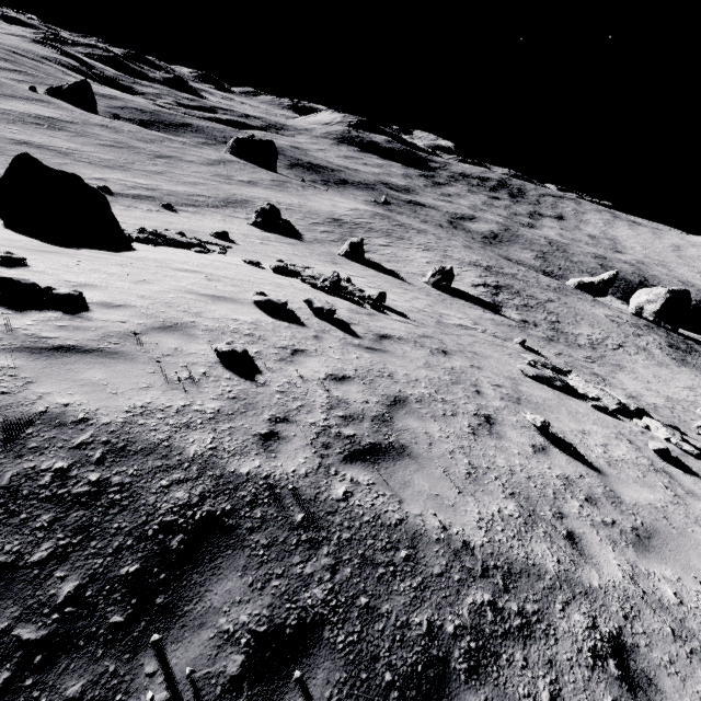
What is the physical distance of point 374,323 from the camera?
1160cm

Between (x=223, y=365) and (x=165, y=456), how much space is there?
2.09 m

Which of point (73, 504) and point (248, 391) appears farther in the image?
point (248, 391)

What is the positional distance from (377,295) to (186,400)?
12.1 metres

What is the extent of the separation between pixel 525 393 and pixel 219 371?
26.8ft

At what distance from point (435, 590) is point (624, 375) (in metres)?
27.4

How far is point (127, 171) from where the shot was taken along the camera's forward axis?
4609 cm

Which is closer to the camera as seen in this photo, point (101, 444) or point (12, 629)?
point (12, 629)

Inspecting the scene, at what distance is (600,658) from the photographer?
3.29m

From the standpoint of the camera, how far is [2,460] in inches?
115

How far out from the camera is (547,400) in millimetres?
9789

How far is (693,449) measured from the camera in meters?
9.54

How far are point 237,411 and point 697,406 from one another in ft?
95.1

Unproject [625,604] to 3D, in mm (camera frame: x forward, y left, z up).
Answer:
(3859, -3033, -2792)

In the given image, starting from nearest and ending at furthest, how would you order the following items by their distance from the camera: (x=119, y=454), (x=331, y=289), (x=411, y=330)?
(x=119, y=454), (x=411, y=330), (x=331, y=289)

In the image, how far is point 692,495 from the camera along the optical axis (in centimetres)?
679

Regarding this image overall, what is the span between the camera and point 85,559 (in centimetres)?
263

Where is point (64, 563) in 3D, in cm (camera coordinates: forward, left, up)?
(256, 210, -156)

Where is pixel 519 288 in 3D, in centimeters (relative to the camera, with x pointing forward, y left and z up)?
(4225, -2040, 746)

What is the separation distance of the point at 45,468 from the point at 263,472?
1839 millimetres

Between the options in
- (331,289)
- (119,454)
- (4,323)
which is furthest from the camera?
(331,289)

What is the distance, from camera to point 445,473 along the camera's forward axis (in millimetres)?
4840
